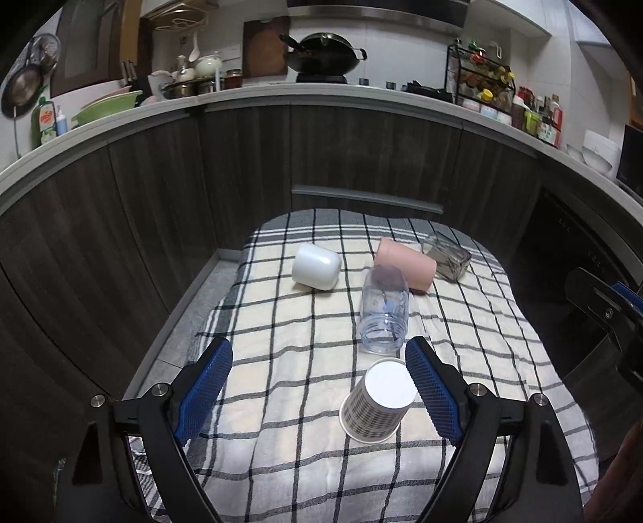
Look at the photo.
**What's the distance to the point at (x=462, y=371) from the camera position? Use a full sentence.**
Seen from the camera, the point at (x=462, y=371) lies at a depth of 29.0 centimeters.

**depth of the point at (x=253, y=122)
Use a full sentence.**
From where the picture was taken, the point at (x=253, y=122) is about 74.5 centimeters away.

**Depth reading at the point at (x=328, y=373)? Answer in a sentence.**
The distance between the camera and the point at (x=328, y=373) comes out to 29.5 centimeters.

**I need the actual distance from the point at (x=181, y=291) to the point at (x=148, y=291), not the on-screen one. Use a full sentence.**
The estimated distance from the point at (x=148, y=291) to the point at (x=181, y=291) is 20.5 centimeters.

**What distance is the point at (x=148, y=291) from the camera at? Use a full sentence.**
Along the camera's viewing axis, the point at (x=148, y=291) is 68.6 centimeters out.

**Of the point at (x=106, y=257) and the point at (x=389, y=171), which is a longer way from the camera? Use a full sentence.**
Between the point at (x=106, y=257) and the point at (x=389, y=171), the greater distance from the camera belongs to the point at (x=389, y=171).

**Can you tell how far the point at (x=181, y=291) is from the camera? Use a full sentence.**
Looking through the camera, the point at (x=181, y=291) is about 89.1 centimeters away.

